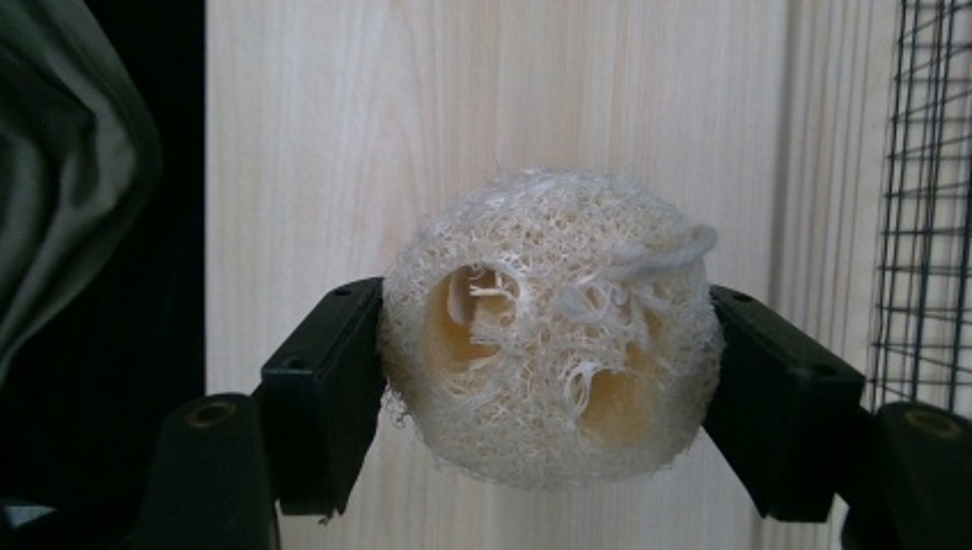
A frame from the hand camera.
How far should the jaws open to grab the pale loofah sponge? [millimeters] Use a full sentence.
To grasp the pale loofah sponge, the gripper must open about 54 millimeters.
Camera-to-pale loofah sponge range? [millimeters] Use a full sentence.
From the lens, the pale loofah sponge is about 71 millimeters away.
